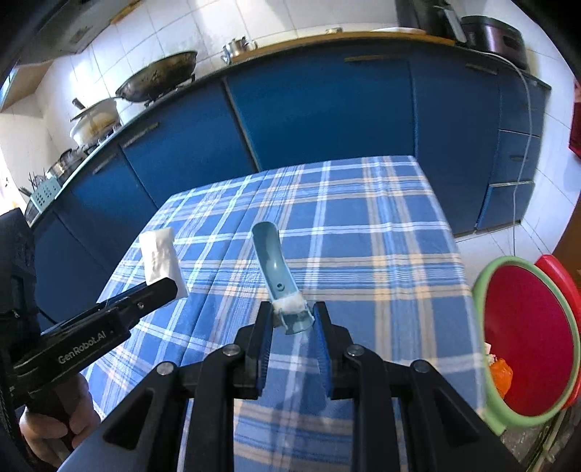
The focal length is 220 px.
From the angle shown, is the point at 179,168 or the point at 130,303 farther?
the point at 179,168

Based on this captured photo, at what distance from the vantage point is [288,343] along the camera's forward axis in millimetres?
177

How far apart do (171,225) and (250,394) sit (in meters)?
0.40

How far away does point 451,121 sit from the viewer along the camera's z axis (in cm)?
44.2

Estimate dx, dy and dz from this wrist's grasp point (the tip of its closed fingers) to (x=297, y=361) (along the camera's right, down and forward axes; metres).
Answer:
(0.004, 0.052, 0.036)

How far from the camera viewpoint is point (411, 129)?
483 millimetres

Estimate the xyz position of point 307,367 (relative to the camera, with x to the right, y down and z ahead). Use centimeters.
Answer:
(1.3, 9.2, 15.8)

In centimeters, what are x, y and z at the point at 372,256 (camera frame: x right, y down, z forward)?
(8.1, 0.4, 21.3)

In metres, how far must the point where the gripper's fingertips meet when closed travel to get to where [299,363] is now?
0.06

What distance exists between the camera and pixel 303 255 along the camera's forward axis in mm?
240

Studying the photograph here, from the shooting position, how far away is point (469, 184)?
0.59 meters

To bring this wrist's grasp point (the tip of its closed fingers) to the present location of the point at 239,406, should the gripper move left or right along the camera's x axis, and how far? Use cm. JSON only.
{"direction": "left", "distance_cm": 4.3}

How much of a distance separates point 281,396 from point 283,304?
88 millimetres

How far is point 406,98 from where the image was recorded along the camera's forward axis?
420 mm

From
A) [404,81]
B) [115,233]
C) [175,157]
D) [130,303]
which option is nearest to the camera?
[130,303]

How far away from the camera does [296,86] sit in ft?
1.38

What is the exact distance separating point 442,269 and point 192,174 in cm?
63.8

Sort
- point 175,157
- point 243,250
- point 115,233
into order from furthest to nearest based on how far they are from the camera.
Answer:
point 115,233 → point 175,157 → point 243,250

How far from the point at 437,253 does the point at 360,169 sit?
0.20m

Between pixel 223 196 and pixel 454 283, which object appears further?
pixel 223 196

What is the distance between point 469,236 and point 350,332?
3.253ft

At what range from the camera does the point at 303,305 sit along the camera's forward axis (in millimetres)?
123

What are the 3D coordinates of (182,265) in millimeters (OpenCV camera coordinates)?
(-154, 19, 288)

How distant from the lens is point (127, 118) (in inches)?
30.81

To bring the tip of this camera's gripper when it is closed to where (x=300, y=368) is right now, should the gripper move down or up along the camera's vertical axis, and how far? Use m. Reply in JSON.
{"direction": "down", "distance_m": 0.056}

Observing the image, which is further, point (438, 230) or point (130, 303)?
point (438, 230)

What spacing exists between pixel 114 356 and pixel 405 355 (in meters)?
0.34
